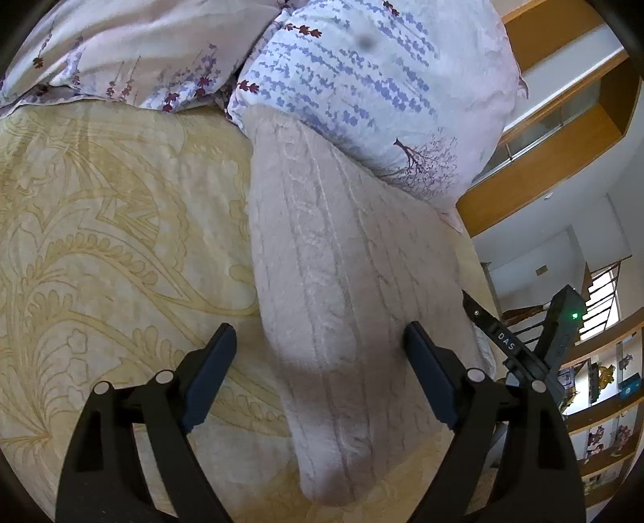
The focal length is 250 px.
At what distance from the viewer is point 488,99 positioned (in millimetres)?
209

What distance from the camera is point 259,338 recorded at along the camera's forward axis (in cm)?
12.8

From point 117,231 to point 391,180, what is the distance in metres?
0.28

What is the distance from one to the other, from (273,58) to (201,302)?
186 mm

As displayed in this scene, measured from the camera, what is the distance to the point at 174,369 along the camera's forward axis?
0.09m

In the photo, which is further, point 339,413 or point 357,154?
point 357,154

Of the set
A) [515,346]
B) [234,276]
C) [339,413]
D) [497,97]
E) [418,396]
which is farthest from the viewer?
[497,97]

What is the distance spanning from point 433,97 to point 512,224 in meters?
3.33

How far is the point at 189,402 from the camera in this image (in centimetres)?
6.2

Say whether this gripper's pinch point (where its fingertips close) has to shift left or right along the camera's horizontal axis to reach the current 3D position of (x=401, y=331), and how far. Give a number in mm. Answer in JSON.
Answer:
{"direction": "right", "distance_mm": 39}

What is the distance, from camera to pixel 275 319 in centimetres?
10.5

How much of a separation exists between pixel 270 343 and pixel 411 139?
9.14 inches

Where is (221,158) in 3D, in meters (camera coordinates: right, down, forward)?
(-0.074, -0.078, 0.162)

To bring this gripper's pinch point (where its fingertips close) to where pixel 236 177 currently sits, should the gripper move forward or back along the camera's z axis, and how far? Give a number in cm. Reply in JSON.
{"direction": "forward", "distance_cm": 3.4}

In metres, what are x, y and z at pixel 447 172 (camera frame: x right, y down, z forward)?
(0.164, -0.116, 0.274)

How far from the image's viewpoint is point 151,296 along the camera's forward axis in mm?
101

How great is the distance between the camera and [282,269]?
10.8cm

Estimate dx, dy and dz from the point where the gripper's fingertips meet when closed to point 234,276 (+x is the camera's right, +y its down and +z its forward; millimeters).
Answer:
(-48, -27, 4)

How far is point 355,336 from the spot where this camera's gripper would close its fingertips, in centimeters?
3.8

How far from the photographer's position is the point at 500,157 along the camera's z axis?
1239 millimetres

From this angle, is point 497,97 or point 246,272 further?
point 497,97

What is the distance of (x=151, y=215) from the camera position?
0.12 meters

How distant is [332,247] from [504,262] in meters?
4.79

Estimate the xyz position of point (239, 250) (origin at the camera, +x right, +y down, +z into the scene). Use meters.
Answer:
(-0.048, -0.007, 0.144)

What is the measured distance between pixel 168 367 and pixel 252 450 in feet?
0.20

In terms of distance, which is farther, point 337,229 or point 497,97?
point 497,97

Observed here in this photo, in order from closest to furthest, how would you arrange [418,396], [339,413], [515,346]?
[339,413], [418,396], [515,346]
